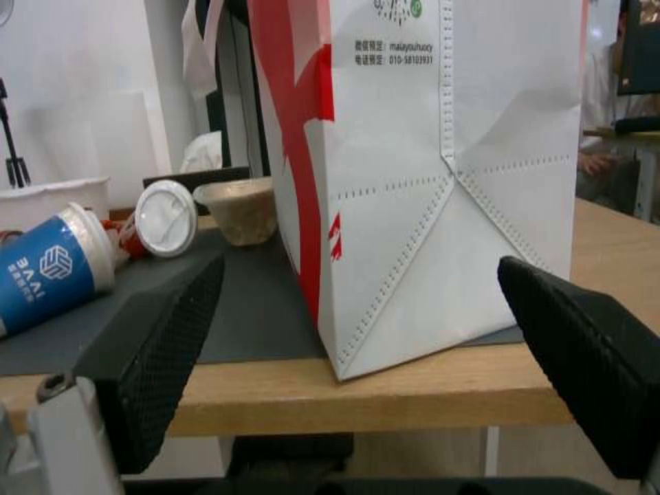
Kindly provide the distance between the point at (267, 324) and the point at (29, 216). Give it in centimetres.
Roughly 53.0 cm.
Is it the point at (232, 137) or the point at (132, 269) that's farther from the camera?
The more distant is the point at (232, 137).
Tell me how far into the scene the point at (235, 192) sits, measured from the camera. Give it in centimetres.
61.3 cm, roughly.
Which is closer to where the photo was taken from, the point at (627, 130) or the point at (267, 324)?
That's the point at (267, 324).
